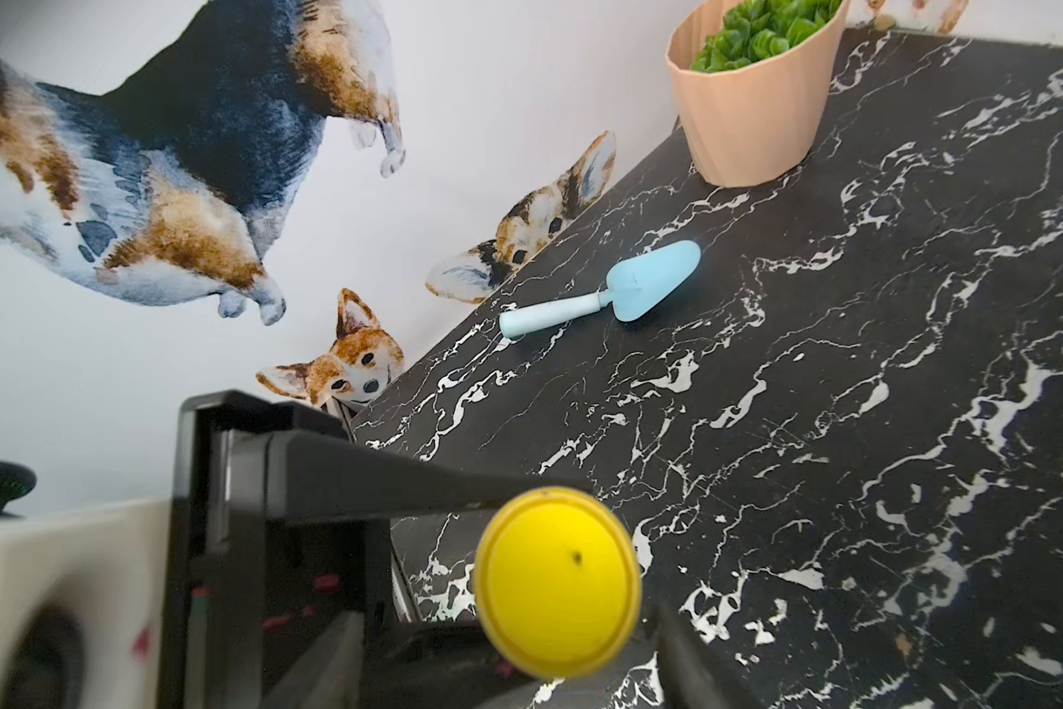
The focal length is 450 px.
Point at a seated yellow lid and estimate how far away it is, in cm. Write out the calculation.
Location: (558, 574)
Edges: (475, 588), (639, 577)
Apparent size = √((639 − 475)² + (588 − 577)²) = 164 px
Physical size ≈ 3.3 cm
Distance = focal length × physical size / apparent size = 450 × 3.3 / 164 = 9.1 cm
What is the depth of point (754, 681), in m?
0.264
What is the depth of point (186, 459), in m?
0.110
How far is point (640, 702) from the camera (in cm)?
28.3
